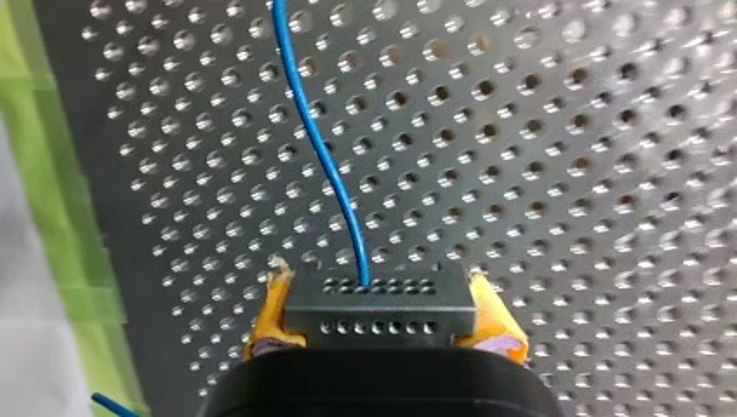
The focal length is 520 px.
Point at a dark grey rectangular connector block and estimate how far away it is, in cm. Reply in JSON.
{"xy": [412, 310], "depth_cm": 11.7}
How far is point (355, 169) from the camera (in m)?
0.265
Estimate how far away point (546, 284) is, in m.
0.271
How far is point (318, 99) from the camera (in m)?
0.255
